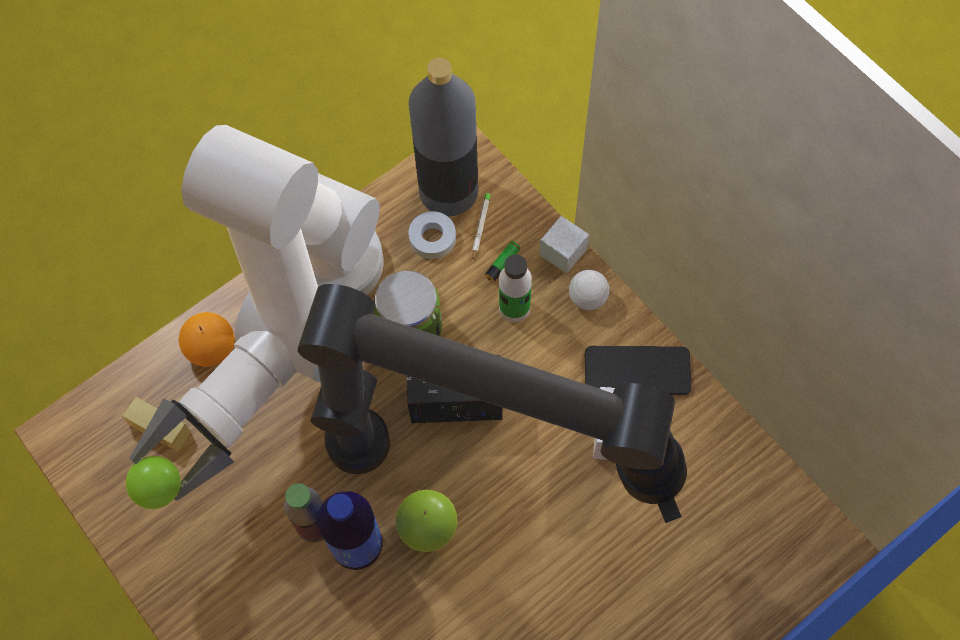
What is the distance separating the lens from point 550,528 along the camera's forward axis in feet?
5.41

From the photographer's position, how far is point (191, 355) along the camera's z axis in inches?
66.92

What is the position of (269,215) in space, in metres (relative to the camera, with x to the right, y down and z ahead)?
(-0.229, -0.114, 1.361)

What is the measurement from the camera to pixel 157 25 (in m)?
2.99

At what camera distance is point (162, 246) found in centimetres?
274.9

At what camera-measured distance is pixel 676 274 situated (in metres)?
2.34

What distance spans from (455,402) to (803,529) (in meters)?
0.49

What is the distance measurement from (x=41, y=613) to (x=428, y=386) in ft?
3.98

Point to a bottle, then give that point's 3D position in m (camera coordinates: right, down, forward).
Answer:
(515, 289), at (0.047, -0.041, 1.673)

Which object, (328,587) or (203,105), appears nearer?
(328,587)

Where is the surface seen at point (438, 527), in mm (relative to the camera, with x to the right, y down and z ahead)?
(-52, 262, 1583)

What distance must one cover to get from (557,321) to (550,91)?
1248mm

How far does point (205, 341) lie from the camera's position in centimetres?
169.1

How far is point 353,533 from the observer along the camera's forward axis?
1.50 meters

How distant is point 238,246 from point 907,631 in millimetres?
1603

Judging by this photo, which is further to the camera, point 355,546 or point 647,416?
point 355,546

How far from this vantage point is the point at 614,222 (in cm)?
242.9

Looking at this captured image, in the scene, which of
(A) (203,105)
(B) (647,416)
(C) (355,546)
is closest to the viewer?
(B) (647,416)
